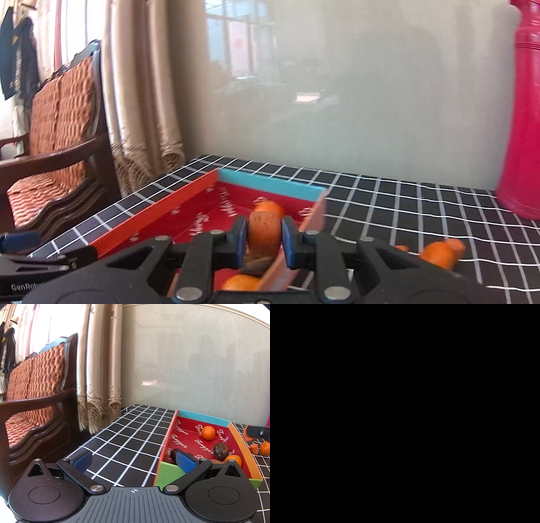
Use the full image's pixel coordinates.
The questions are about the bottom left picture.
Depth estimate for the wooden sofa at (x=34, y=398), please. Measure in inches.
14

From the camera, how far is the red box at (x=184, y=415)? Measure in inches.
13

How far away does the black checked tablecloth at (x=128, y=437) sit from the point where this was shot? Measure in inches.
12

In this image, which is closer: the point at (x=41, y=402) or the point at (x=229, y=437)?
point at (x=229, y=437)

Guess how far the point at (x=36, y=466) is from the lens. Measure in inches.
3

